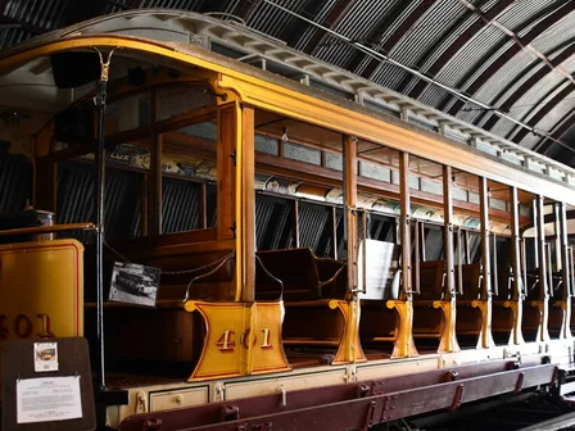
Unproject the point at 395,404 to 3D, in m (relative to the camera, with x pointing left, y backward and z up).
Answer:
(-0.74, -4.82, -1.29)

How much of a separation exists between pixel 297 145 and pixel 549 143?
10403 millimetres

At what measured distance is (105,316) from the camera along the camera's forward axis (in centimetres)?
450

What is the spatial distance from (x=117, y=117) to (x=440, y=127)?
19.1 feet

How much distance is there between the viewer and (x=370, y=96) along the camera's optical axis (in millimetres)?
8545

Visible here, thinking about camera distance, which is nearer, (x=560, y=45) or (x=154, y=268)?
(x=154, y=268)

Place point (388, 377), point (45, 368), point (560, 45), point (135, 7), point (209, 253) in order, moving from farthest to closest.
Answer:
point (560, 45) → point (135, 7) → point (388, 377) → point (209, 253) → point (45, 368)

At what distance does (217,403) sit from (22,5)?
4.25 metres

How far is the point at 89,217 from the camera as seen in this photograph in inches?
285

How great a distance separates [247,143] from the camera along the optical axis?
4037mm

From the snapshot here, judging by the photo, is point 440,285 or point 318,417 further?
point 440,285

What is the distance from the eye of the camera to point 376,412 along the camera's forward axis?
4.62 meters

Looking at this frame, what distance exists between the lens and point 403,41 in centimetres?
986

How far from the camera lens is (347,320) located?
466cm

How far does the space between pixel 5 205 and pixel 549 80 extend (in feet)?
33.1

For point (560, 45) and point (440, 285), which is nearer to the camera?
point (440, 285)

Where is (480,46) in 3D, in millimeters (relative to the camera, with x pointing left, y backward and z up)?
(-2987, -11035, 2609)

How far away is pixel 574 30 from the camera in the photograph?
11.6 metres

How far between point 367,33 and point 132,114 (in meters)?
5.37

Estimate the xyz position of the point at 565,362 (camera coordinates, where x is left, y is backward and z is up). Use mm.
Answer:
(-2970, -7565, -1571)

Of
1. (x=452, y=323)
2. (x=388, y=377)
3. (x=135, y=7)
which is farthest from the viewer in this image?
(x=135, y=7)

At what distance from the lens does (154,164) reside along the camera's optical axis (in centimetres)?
458

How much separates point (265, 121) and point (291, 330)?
161 cm
